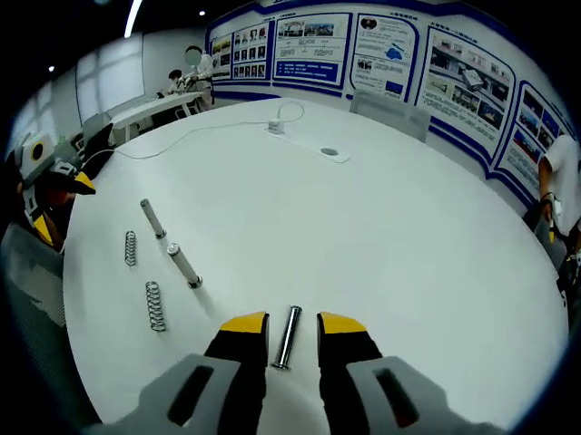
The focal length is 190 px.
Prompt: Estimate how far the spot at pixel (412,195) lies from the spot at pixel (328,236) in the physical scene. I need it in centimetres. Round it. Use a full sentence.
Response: The vector from the spot at pixel (328,236) to the spot at pixel (412,195) has a length of 22 cm.

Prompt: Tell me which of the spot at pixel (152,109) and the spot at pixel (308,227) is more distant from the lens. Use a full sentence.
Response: Between the spot at pixel (152,109) and the spot at pixel (308,227), the greater distance from the camera belongs to the spot at pixel (152,109).

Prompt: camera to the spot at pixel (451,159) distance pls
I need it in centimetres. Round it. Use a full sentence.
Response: The spot at pixel (451,159) has a depth from the camera of 134 cm.

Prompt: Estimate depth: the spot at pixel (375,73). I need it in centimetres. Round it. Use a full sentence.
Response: Measured from the camera, the spot at pixel (375,73) is 139 cm away.

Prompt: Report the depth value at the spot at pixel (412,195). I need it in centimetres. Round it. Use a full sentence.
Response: Relative to the camera, the spot at pixel (412,195) sits at a depth of 32 cm.

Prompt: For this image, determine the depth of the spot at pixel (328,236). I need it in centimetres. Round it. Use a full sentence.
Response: The distance between the lens and the spot at pixel (328,236) is 23 cm.

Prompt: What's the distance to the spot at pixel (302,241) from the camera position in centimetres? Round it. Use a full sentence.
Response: The camera is separated from the spot at pixel (302,241) by 22 cm.

